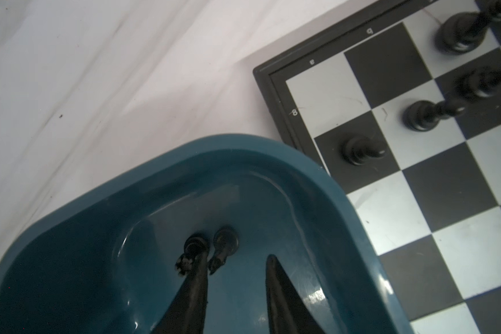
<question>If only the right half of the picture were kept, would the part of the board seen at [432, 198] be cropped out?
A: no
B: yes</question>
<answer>A</answer>
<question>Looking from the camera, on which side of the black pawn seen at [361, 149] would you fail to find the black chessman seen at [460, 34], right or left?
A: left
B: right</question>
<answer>A</answer>
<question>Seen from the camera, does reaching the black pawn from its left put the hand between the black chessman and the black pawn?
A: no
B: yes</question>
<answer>A</answer>
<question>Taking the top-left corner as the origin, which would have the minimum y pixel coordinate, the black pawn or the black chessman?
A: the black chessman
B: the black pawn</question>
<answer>A</answer>
